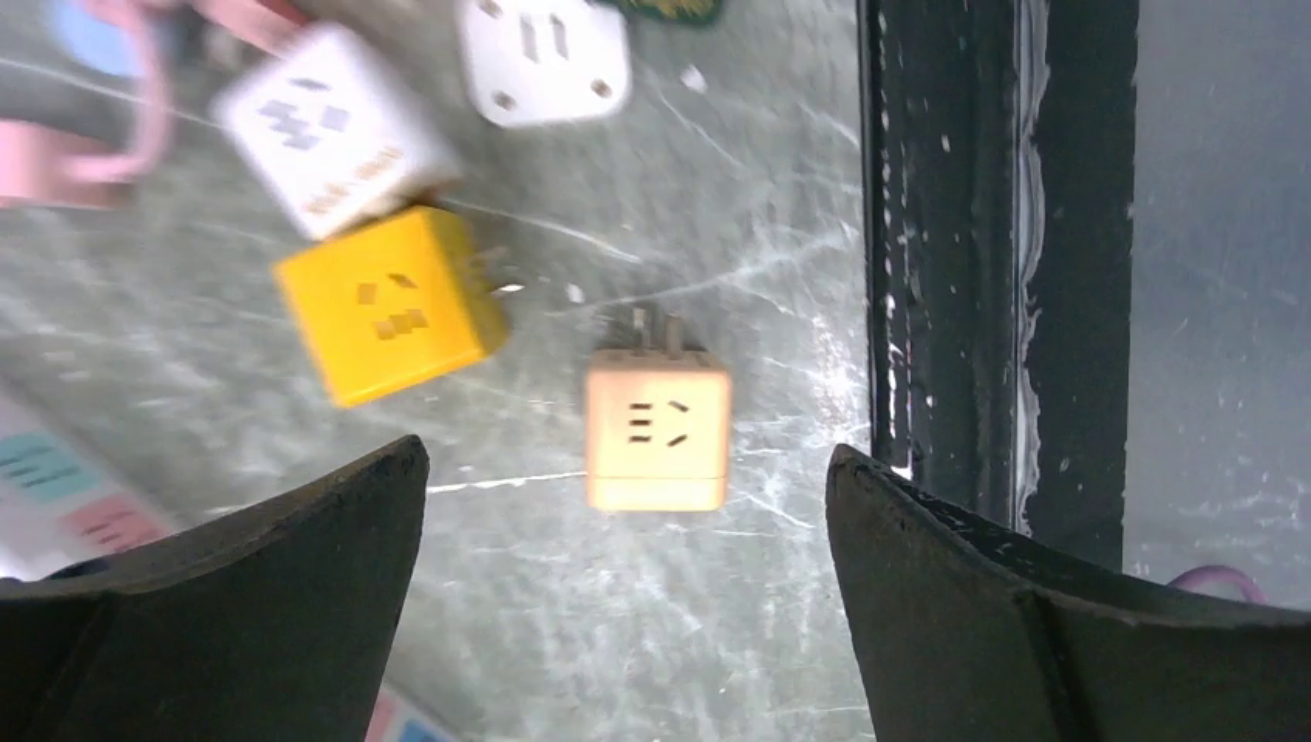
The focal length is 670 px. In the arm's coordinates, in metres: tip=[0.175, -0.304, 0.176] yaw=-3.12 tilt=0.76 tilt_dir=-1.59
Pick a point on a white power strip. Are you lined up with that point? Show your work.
White power strip: pixel (548, 68)
Spot straight below the gripper: (627, 386)
Error right in the picture ≈ -0.033 m
Error up in the picture ≈ 0.125 m
Picture right, in the arm's axes = (cos(yaw), sin(yaw)) = (cos(-3.12), sin(-3.12)) = (-1.000, -0.022)
Picture up, in the arm's axes = (-sin(yaw), cos(yaw)) = (0.022, -1.000)
Move = error right × picture right + error up × picture up = -0.033 × (-1.000, -0.022) + 0.125 × (0.022, -1.000) = (0.036, -0.124) m
Goal = tip + move = (0.175, -0.304) + (0.036, -0.124) = (0.211, -0.428) m
Distance to move = √(0.036² + (-0.124)²) = 0.129 m
Lined up (within 0.02 m)? 0.129 ≥ 0.02, so no
